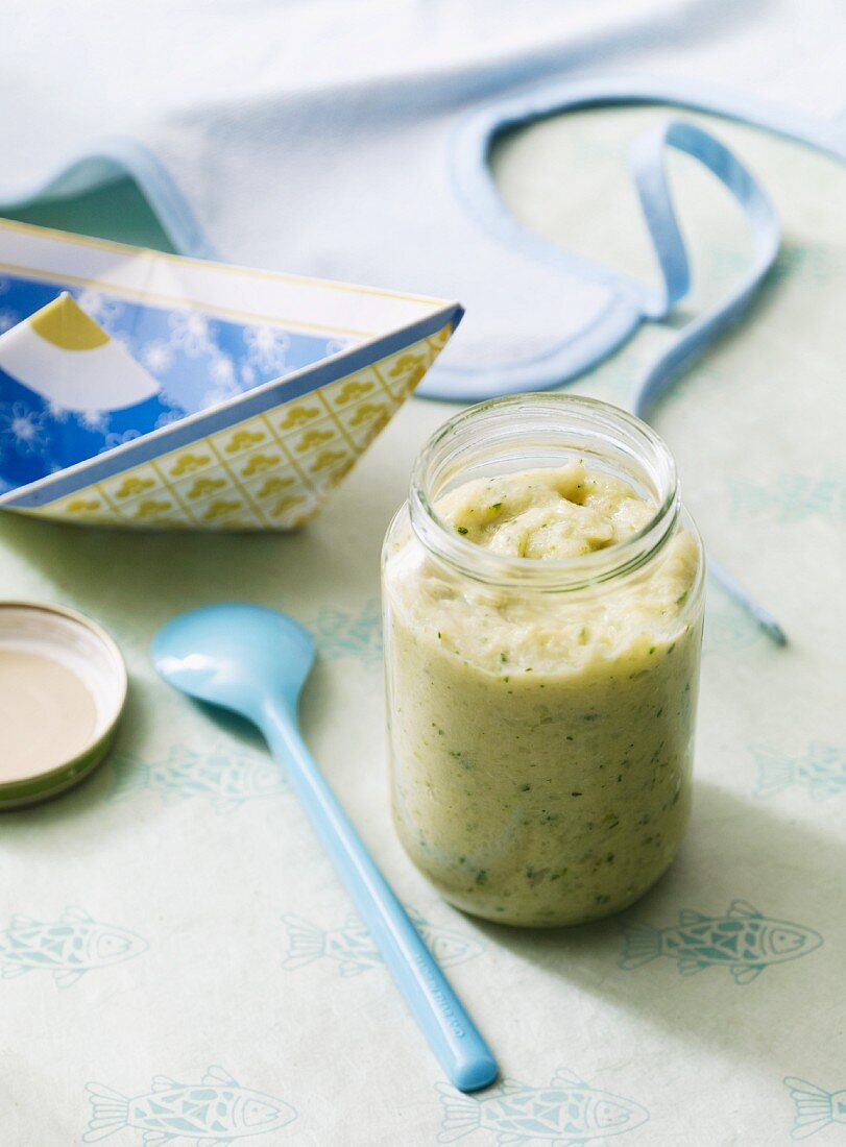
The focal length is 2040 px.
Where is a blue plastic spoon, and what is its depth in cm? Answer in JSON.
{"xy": [270, 699], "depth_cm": 44.9}
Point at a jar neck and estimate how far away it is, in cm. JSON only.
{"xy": [539, 449], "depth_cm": 40.8}
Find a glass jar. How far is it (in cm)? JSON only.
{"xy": [544, 675], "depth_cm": 36.7}
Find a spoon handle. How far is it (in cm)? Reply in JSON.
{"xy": [386, 916], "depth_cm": 41.0}
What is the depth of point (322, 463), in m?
0.48
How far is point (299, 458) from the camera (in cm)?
47.8
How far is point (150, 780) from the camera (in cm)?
44.8
